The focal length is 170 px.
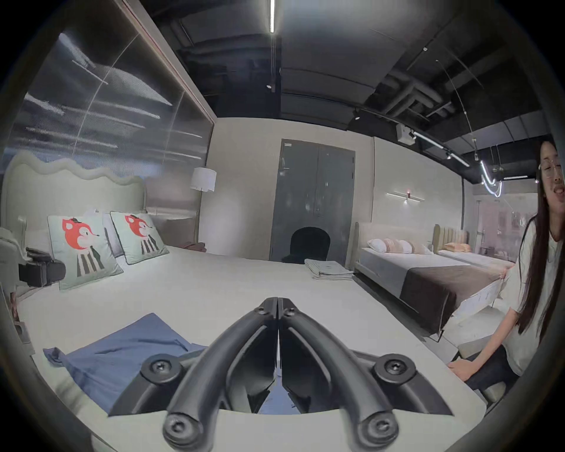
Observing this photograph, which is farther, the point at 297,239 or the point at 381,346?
the point at 297,239

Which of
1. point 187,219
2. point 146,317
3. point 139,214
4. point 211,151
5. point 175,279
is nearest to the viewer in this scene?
point 146,317

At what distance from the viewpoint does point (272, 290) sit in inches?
32.72

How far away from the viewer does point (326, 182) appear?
292.2cm

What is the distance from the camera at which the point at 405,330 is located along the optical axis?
0.465 metres

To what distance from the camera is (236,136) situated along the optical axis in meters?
2.814

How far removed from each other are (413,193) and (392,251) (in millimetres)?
1688

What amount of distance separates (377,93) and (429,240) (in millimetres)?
3498

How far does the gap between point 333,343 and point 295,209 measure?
9.546 ft

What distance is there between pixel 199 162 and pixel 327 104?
7.871ft

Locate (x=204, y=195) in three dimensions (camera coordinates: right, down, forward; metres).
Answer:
(-1.451, -0.587, 2.858)

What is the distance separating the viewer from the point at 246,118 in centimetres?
279.1

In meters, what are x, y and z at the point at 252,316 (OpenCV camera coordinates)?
(-0.017, 0.050, 0.083)

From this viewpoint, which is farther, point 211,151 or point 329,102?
point 211,151

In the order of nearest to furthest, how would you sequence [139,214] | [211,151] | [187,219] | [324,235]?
1. [139,214]
2. [324,235]
3. [187,219]
4. [211,151]

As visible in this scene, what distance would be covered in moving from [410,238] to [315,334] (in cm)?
372.0

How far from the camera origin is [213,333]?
43.3 centimetres

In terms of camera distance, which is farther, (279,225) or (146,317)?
(279,225)

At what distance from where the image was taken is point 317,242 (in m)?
2.024

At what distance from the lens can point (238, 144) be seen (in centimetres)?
282.6

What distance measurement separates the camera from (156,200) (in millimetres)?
1640

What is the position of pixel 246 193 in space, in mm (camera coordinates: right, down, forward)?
(-640, -591, 2883)

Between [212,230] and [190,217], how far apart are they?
49.0 centimetres
